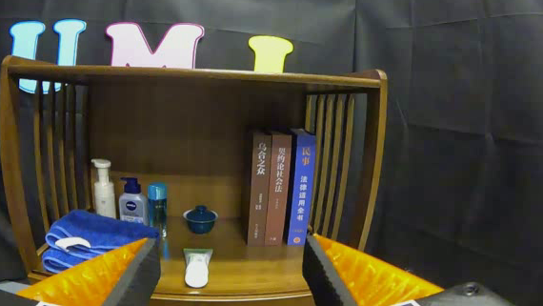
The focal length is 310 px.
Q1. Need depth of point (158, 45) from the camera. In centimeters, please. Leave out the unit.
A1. 97.0

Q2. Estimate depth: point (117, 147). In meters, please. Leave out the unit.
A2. 0.677

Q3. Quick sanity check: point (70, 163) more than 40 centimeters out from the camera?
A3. yes

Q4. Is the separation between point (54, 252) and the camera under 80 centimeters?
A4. yes

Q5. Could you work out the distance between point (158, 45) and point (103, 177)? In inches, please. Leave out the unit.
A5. 25.0

